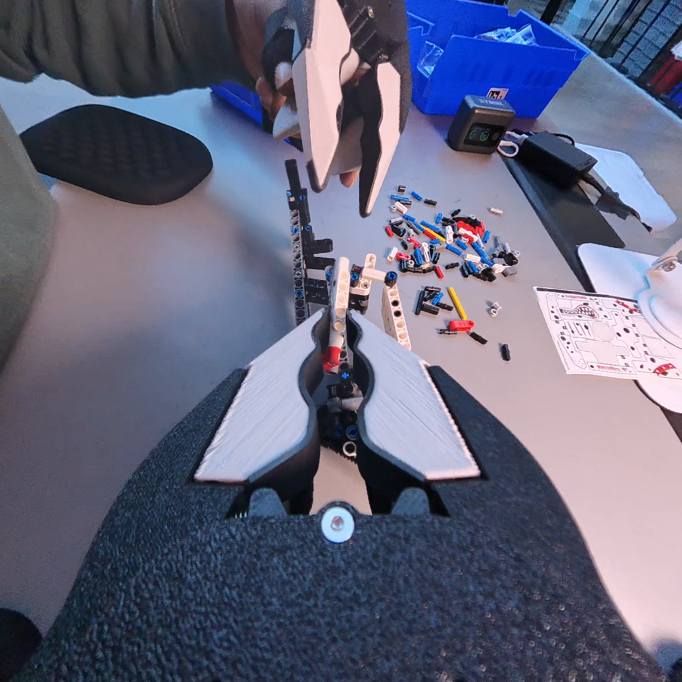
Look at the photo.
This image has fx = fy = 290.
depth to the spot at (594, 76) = 323.3 cm
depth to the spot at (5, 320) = 20.1 cm
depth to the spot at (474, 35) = 58.3 cm
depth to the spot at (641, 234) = 41.4 cm
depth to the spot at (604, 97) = 291.6 cm
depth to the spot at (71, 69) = 23.9 cm
